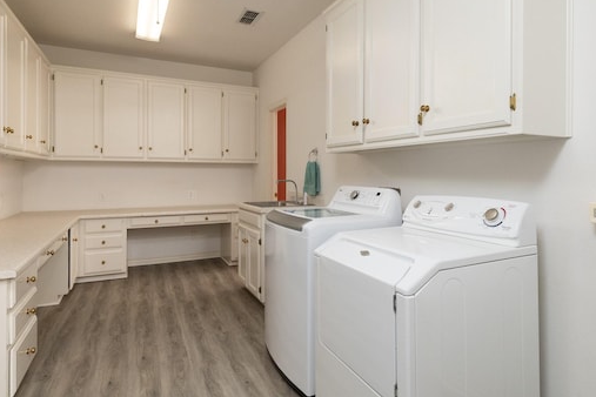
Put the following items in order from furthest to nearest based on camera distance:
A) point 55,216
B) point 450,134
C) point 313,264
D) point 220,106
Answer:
point 220,106
point 55,216
point 313,264
point 450,134

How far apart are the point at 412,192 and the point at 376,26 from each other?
39.9 inches

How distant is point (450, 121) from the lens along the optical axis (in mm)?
1516

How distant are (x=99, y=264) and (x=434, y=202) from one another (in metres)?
3.60

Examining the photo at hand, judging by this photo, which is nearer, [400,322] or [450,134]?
[400,322]

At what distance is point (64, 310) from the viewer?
3196 millimetres

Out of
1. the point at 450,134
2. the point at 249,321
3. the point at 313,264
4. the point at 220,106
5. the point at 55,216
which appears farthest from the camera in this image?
the point at 220,106

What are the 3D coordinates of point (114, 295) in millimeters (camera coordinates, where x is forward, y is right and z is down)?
(3569, -1787, 941)

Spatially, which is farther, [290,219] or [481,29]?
[290,219]

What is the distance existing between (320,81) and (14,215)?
11.1ft

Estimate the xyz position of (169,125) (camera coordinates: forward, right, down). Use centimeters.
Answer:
(434, -156, -91)

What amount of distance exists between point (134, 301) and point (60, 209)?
66.6 inches

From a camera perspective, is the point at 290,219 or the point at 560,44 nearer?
the point at 560,44

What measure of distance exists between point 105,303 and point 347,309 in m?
2.76

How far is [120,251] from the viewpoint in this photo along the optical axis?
4.00m

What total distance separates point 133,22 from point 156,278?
2.72 metres

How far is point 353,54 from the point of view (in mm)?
2173

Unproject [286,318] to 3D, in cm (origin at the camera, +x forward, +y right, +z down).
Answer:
(210, -6, 69)

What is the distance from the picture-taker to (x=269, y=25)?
11.1 feet

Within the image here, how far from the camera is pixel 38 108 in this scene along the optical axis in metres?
3.24

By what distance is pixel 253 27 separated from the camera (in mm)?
3469

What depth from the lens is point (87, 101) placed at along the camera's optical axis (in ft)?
13.0

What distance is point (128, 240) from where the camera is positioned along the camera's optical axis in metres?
4.59
